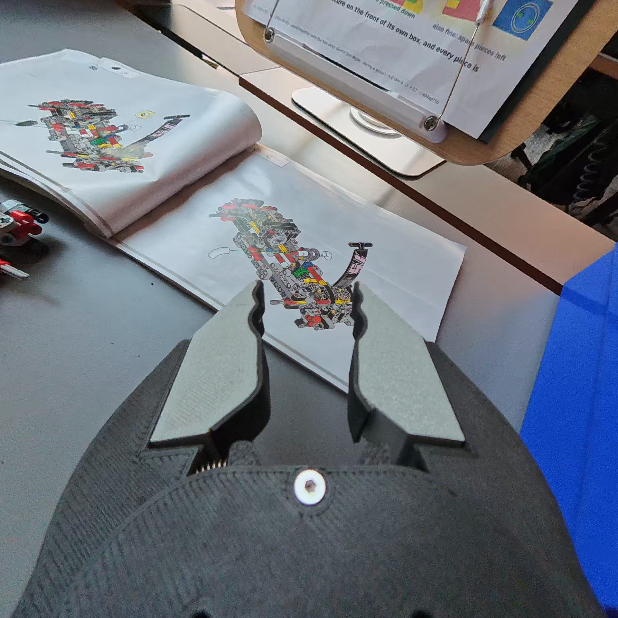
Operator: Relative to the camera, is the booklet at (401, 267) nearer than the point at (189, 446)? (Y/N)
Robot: N
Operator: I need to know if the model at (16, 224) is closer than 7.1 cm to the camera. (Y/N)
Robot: N
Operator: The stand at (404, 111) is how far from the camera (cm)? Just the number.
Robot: 23.8
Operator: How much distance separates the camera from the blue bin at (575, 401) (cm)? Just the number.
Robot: 15.3
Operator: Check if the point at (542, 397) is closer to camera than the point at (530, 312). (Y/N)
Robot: Y
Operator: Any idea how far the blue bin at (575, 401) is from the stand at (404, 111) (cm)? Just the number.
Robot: 26.0
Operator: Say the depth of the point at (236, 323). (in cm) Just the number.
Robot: 10.1
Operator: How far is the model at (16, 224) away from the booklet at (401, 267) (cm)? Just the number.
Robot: 28.0
